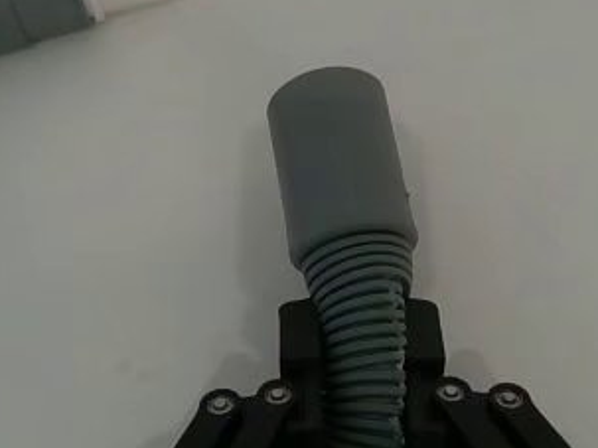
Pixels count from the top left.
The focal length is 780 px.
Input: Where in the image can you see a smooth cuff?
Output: [336, 152]
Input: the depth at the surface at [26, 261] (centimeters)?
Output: 17.6 cm
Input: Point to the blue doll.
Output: Not in frame
